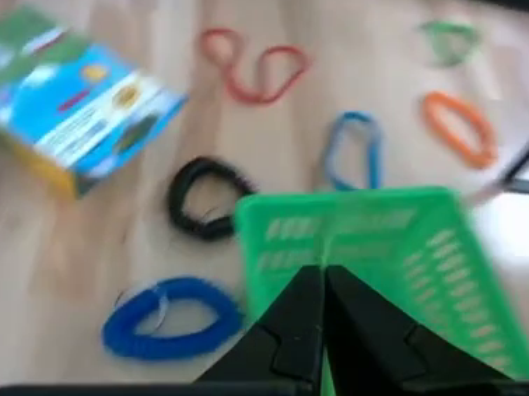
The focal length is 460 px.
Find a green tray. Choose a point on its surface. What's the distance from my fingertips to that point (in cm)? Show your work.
Where the fingertips would meet: pixel (333, 292), depth ≈ 10.9 cm
Green tray: pixel (395, 232), depth ≈ 23.5 cm
Forward = object depth − fingertip depth = 23.5 − 10.9 = 12.6 cm
Right of the fingertips ≈ 4.4 cm
Down from the fingertips ≈ -0.9 cm
Straight-line distance = √(forward² + right² + down²) = √(12.6² + 4.4² + (-0.9)²) = 13.4 cm
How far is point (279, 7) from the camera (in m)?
0.368
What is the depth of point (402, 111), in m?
0.340
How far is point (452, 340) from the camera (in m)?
0.222
